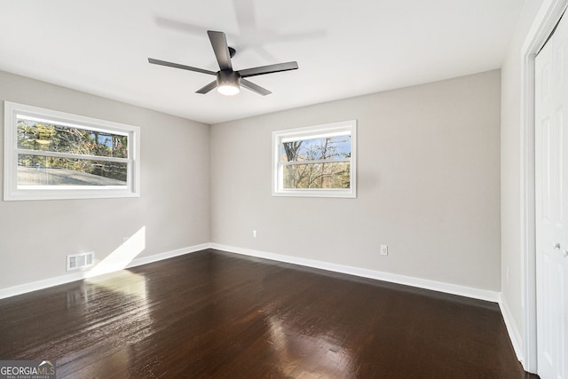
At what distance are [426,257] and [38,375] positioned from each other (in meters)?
3.72

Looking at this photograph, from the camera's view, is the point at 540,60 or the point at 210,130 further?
the point at 210,130

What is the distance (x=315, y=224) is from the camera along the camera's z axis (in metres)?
4.14

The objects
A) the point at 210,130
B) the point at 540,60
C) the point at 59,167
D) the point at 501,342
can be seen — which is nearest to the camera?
the point at 540,60

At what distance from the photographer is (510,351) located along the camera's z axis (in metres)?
2.00

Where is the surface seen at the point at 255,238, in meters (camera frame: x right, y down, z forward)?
(-0.52, 0.88, 4.79)

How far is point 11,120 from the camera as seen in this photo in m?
3.06

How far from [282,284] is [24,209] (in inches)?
126

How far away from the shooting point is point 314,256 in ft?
13.6

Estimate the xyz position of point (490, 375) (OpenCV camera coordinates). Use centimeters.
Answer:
(136, 122, 176)

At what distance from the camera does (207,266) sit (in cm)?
418

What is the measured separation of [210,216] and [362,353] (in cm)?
407

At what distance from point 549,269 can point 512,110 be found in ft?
4.50

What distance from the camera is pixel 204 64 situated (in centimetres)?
281

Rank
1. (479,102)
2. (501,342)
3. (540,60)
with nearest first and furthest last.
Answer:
(540,60) → (501,342) → (479,102)

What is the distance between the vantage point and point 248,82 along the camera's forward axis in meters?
2.63

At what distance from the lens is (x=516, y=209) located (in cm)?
206

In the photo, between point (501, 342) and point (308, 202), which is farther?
point (308, 202)

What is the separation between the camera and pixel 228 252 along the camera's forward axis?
16.6 feet

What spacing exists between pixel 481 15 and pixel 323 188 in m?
2.70

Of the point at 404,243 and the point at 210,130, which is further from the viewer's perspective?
the point at 210,130

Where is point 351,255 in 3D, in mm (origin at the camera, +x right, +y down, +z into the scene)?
(960, 941, 3824)

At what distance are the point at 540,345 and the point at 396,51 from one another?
2.53 meters
